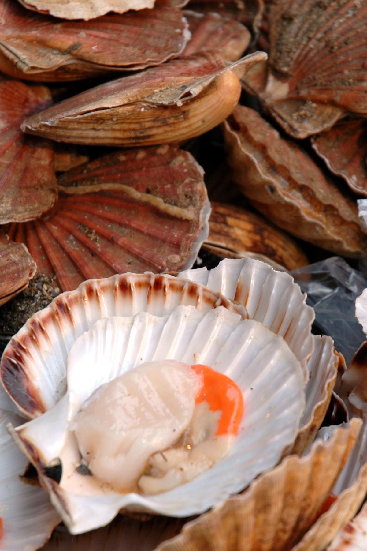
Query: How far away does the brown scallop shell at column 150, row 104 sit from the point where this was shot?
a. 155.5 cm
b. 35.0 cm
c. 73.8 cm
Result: b
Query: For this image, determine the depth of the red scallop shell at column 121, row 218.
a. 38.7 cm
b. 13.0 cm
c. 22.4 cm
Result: a
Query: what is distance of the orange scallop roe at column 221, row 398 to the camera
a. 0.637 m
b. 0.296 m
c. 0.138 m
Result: b
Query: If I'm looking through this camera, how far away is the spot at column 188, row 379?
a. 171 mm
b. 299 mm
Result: b
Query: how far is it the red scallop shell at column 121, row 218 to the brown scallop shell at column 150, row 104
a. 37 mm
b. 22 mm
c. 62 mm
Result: c
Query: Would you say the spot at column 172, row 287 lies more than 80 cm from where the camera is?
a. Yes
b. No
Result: b
